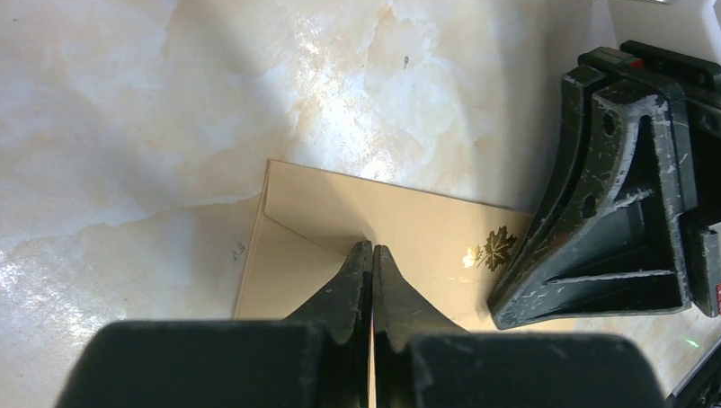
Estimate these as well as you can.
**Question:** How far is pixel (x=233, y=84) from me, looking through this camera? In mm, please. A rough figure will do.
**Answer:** 113

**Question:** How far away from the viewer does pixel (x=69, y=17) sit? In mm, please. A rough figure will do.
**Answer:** 92

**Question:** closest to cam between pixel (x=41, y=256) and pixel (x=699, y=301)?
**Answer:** pixel (x=41, y=256)

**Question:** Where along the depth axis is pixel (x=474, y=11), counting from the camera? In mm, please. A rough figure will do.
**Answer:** 142

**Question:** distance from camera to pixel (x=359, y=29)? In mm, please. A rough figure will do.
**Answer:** 124

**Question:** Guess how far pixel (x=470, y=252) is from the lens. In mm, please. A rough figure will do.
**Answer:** 181

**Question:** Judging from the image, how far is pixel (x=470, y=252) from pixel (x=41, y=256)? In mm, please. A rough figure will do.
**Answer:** 157

